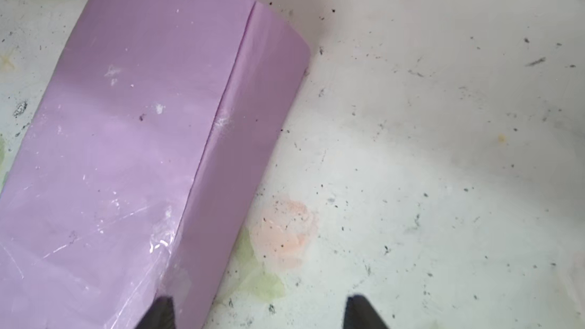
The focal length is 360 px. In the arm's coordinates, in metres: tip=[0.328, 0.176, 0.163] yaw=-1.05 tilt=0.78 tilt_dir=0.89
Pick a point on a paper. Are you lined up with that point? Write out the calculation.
Paper: pixel (133, 149)
Where the gripper would land if it went straight down: (333, 253)
Offset right in the image ≈ -0.101 m
Offset up in the image ≈ 0.057 m
Image right, in the arm's axes = (cos(yaw), sin(yaw)) = (cos(-1.05), sin(-1.05)) = (0.498, -0.867)
Image up, in the arm's axes = (-sin(yaw), cos(yaw)) = (0.867, 0.498)
Move = offset right × image right + offset up × image up = -0.101 × (0.498, -0.867) + 0.057 × (0.867, 0.498) = (-0.001, 0.116) m
Goal = tip + move = (0.328, 0.176) + (-0.001, 0.116) = (0.327, 0.292) m
Distance to move = √((-0.001)² + 0.116²) = 0.116 m
Lined up (within 0.02 m)? 0.116 ≥ 0.02, so no
